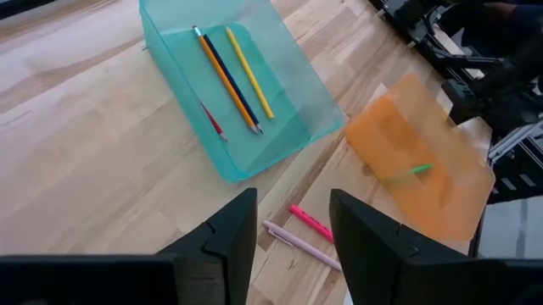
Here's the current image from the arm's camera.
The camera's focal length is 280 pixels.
- hand lined up w/ the yellow stick @ (248, 71) to within 2 cm?
- no
- Give the depth of the yellow stick @ (248, 71) relative to the camera. I need it in cm. Answer in a sentence.
- The depth is 42.8 cm.
